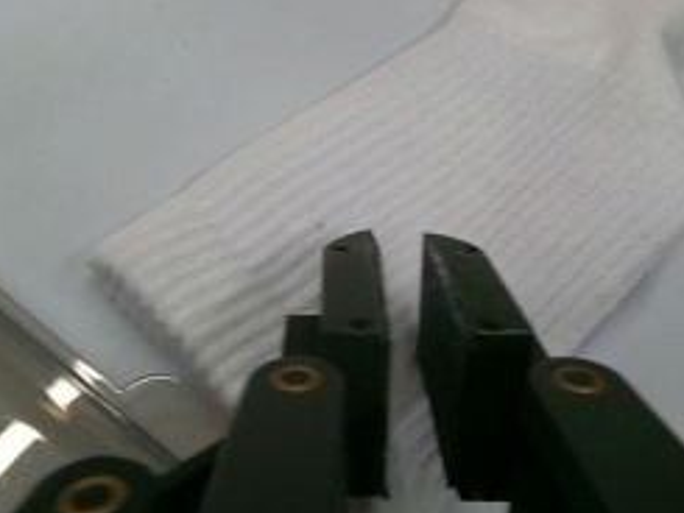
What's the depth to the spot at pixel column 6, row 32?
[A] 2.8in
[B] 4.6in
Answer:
B
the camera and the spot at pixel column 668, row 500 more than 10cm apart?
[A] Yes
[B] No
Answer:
B
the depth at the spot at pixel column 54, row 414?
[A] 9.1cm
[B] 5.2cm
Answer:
A
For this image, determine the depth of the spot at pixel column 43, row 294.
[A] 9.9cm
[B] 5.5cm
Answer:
A
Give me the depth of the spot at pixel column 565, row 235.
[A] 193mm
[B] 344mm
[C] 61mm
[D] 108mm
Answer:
D
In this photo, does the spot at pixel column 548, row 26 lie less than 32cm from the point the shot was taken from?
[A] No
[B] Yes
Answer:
B
